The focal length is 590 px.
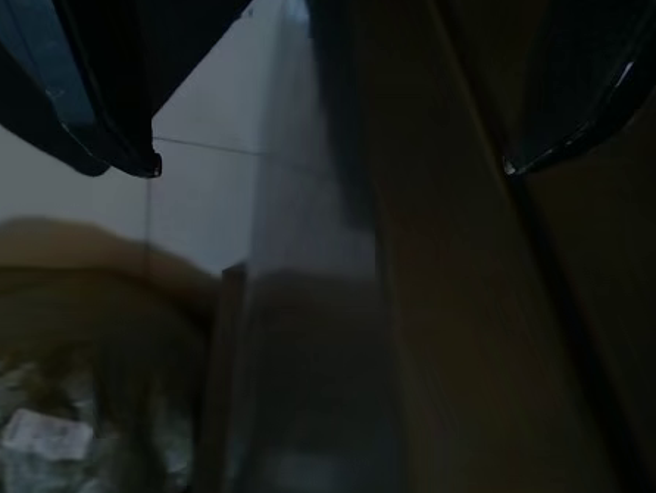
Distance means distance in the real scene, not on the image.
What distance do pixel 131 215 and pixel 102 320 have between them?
0.181 m

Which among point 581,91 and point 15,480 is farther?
point 15,480

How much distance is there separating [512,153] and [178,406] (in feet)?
3.029

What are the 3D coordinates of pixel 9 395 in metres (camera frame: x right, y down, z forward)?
(-0.469, 0.219, 0.822)

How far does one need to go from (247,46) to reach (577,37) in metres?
0.768

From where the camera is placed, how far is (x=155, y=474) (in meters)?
0.910

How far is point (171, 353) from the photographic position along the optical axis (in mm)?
998

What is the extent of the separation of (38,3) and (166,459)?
0.964m

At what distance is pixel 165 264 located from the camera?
1.056 m

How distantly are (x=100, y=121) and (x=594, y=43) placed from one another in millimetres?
72

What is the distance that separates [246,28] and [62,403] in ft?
1.994

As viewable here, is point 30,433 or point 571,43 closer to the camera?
point 571,43

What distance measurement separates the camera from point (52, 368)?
2.796 ft

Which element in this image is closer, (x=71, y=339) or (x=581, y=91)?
(x=581, y=91)

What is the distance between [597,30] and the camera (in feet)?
0.280

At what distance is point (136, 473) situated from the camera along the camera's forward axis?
2.889 feet

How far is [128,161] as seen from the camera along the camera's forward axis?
0.318 feet

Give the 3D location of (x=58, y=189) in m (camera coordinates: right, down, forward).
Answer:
(-0.435, -0.092, 0.903)

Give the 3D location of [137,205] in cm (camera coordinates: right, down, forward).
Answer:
(-31.7, -6.9, 94.7)

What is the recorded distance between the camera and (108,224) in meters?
0.969

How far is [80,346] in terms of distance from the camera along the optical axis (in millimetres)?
895
